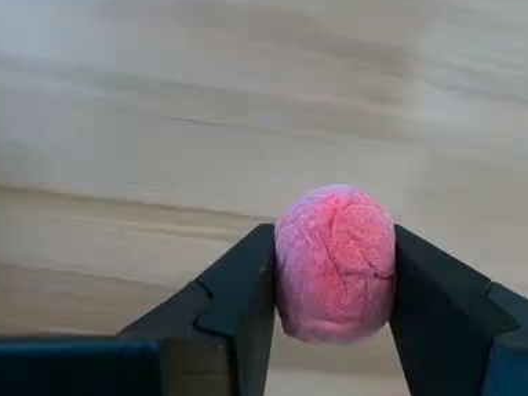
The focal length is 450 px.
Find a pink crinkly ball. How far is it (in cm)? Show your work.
Pixel: (332, 261)
Endpoints: (334, 185), (334, 342)
Apparent size = 342 − 185 = 157 px
True size ≈ 3.2 cm
Distance = focal length × true size / apparent size = 450 × 3.2 / 157 = 9.2 cm
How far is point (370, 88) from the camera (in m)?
0.148
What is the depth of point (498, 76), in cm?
15.2
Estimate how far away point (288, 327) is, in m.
0.092
